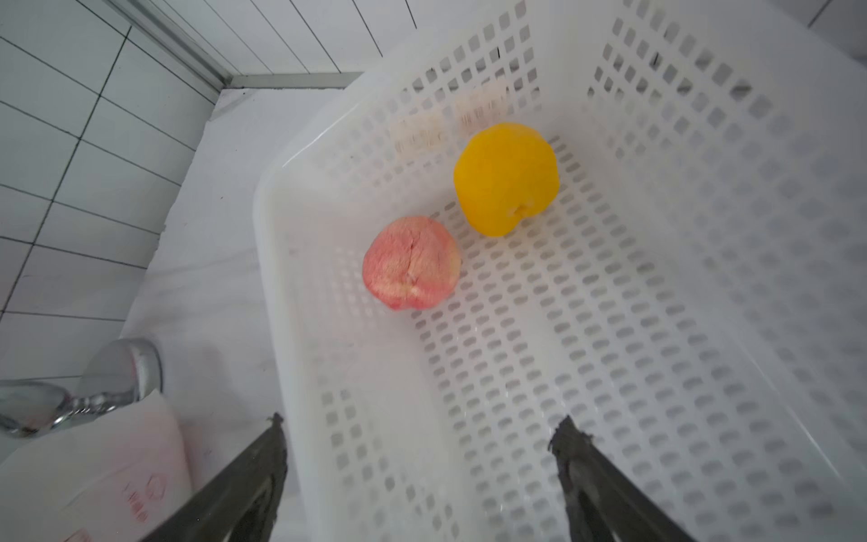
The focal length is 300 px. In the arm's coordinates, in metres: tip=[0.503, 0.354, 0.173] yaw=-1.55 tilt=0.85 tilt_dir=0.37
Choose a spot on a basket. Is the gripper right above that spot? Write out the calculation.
Basket: pixel (773, 281)
Where the gripper would land: (494, 408)
Offset right in the image ≈ 0.170 m
Offset up in the image ≈ 0.072 m
Image right, in the arm's axes = (cos(yaw), sin(yaw)) = (cos(-1.55), sin(-1.55)) = (0.021, -1.000)
Image up, in the arm's axes = (-sin(yaw), cos(yaw)) = (1.000, 0.021)
Move = offset right × image right + offset up × image up = 0.170 × (0.021, -1.000) + 0.072 × (1.000, 0.021) = (0.076, -0.168) m
Goal = tip + move = (0.503, 0.354) + (0.076, -0.168) = (0.579, 0.186) m
Length of the move = √(0.076² + (-0.168)²) = 0.184 m
Lined up (within 0.02 m)? 0.184 ≥ 0.02, so no
